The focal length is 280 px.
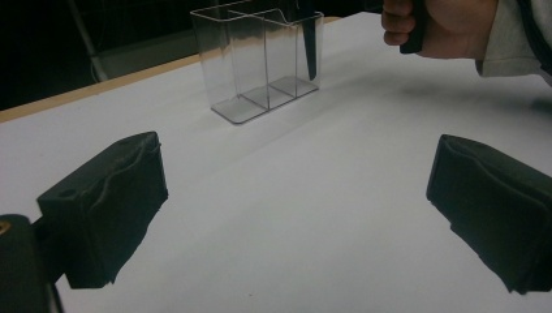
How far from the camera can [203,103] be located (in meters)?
0.343

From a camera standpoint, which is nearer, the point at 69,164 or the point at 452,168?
the point at 452,168

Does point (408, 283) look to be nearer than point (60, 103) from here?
Yes

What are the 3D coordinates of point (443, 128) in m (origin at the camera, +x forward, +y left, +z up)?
(0.277, -0.165, 0.028)

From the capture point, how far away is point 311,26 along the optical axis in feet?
0.970

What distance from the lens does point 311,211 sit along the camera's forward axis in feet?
0.656

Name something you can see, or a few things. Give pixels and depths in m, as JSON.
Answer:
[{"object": "black handle", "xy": [310, 44], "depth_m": 0.307}, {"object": "organiser", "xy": [261, 59], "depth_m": 0.273}]

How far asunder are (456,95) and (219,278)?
329 millimetres

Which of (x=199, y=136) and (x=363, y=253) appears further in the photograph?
(x=199, y=136)

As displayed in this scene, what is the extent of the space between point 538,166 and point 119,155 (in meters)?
0.297

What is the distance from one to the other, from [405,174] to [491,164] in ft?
0.552

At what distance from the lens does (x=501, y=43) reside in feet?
0.865

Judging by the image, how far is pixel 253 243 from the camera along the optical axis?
18.1cm

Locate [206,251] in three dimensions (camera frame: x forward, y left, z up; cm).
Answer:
(17.8, 4.4, -5.9)

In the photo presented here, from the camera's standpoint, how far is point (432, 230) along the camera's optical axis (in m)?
0.183

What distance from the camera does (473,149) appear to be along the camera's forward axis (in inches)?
2.96

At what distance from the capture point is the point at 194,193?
21.9cm

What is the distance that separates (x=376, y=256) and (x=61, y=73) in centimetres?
187.9
